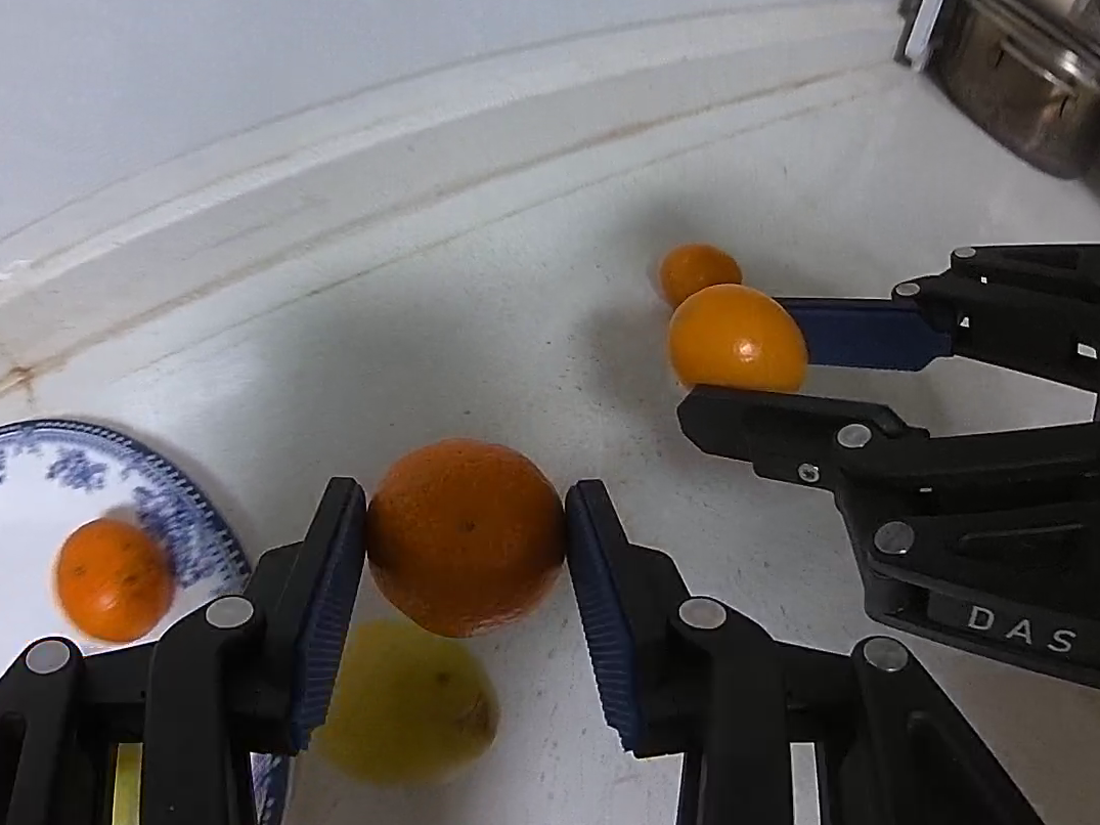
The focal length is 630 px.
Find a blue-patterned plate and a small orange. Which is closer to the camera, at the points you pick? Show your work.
Blue-patterned plate: at (2, 470), depth ≈ 20.0 cm
Small orange: at (463, 529), depth ≈ 11.0 cm
Compare the depths: 11.0 < 20.0
Closer: small orange
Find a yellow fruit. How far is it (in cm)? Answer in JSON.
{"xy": [736, 336], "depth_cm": 14.5}
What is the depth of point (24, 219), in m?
0.209
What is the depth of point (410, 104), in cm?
27.4
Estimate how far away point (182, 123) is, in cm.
22.5
